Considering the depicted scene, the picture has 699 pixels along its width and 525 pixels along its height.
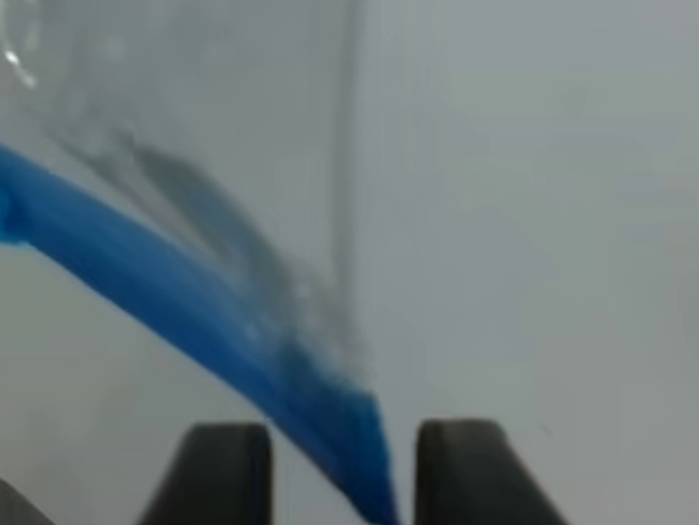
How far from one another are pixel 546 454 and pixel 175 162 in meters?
0.10

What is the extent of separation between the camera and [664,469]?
254 millimetres

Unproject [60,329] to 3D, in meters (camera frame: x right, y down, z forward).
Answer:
(-0.077, 0.018, 0.412)

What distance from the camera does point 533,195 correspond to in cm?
25.1

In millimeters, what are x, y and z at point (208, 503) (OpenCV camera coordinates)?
(-9, 16, 102)

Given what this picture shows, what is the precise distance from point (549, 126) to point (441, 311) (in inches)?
2.02

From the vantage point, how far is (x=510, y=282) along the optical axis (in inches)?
10.39

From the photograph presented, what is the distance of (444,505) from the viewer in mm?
103

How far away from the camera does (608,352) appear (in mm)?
252

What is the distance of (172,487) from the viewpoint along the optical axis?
105 millimetres

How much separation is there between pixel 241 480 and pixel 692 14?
0.13m

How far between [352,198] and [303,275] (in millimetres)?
27

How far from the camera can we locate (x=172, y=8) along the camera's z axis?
0.994 ft

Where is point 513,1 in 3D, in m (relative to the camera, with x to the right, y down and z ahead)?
(0.025, -0.040, 0.237)

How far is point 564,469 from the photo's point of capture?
0.27 m

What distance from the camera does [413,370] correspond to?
0.29 meters
